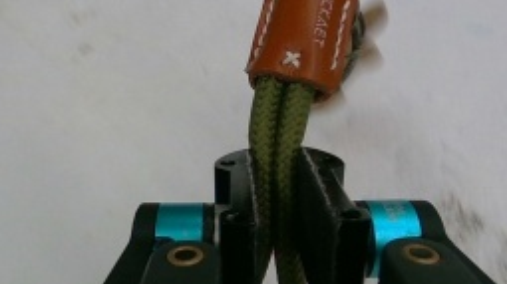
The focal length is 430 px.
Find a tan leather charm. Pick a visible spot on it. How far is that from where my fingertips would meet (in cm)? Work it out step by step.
Where the fingertips would meet: pixel (264, 195), depth ≈ 11.2 cm
Tan leather charm: pixel (311, 6), depth ≈ 8.9 cm
Forward = object depth - fingertip depth = 8.9 - 11.2 = -2.3 cm
Right of the fingertips ≈ 0.8 cm
Down from the fingertips ≈ -4.0 cm
Total distance = √(forward² + right² + down²) = √((-2.3)² + 0.8² + (-4.0)²) = 4.7 cm
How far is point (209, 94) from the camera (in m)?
0.230
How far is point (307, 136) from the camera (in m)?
0.206
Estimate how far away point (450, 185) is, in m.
0.181
